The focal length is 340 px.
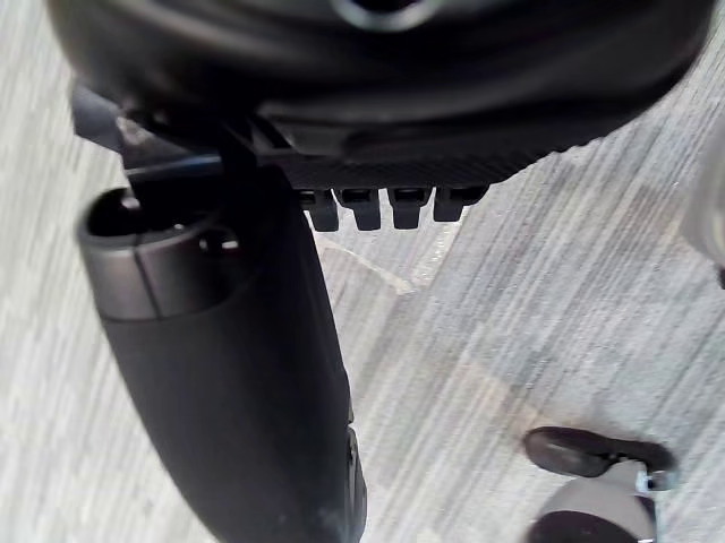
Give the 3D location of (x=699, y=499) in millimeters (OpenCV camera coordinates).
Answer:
(443, 302, 445)

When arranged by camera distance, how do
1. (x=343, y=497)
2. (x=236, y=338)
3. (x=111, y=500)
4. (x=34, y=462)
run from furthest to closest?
(x=34, y=462), (x=111, y=500), (x=343, y=497), (x=236, y=338)

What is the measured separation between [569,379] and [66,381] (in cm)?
145.8

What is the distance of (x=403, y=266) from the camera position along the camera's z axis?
0.625 m

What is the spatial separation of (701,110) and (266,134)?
2.139 ft

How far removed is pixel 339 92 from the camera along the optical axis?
0.145ft

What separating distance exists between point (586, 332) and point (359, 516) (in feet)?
1.751

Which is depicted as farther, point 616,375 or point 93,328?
point 93,328

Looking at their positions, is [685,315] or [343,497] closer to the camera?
[343,497]

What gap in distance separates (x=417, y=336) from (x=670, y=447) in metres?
0.383

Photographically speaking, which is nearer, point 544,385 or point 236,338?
point 236,338

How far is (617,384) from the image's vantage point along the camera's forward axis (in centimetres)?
49.0

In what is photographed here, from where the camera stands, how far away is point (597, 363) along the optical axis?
1.641 ft

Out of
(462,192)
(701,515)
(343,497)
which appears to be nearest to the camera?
(343,497)

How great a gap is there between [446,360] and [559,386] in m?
0.171

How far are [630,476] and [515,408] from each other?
6.46 inches

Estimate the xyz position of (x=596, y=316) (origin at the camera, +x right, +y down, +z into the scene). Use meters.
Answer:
(0.331, 0.058, 0.502)

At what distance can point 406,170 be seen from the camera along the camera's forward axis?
0.062 m

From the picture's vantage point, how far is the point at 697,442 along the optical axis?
45.1 cm

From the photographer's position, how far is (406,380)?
61.7cm

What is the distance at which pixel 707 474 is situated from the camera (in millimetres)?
444

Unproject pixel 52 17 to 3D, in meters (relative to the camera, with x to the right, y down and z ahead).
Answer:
(-0.035, -0.028, 0.035)

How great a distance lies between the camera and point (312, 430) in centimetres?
5.7
